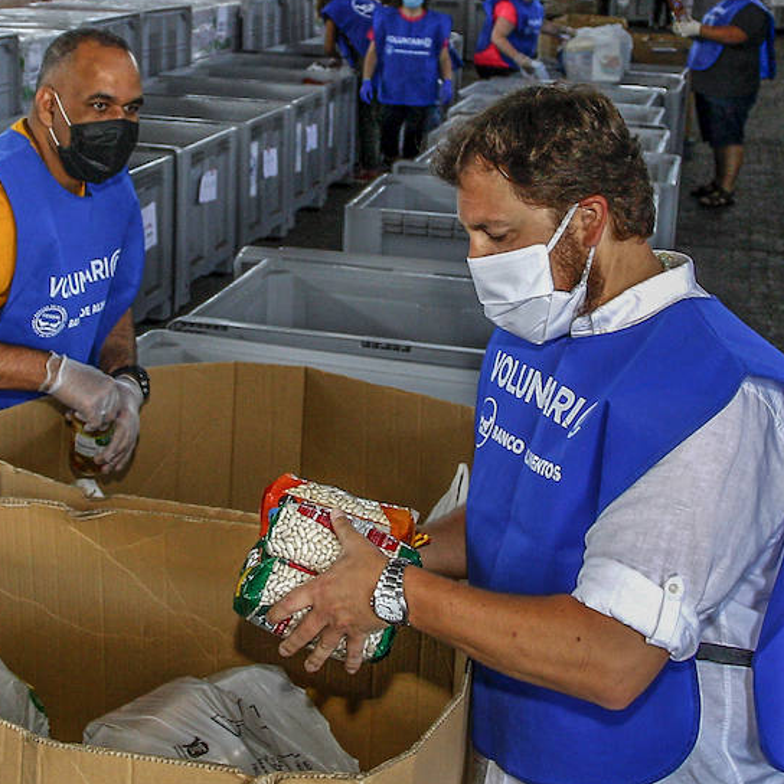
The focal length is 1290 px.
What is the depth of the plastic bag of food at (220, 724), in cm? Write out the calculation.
Edge pixels: (83, 738), (338, 740)
Actual size ~ 34.9 cm
Size in the image = sqrt((338 - 83)**2 + (740 - 738)**2) = 255 px
Depth = focal length * actual size / size in the image = 1290 * 34.9 / 255 = 176.6 cm
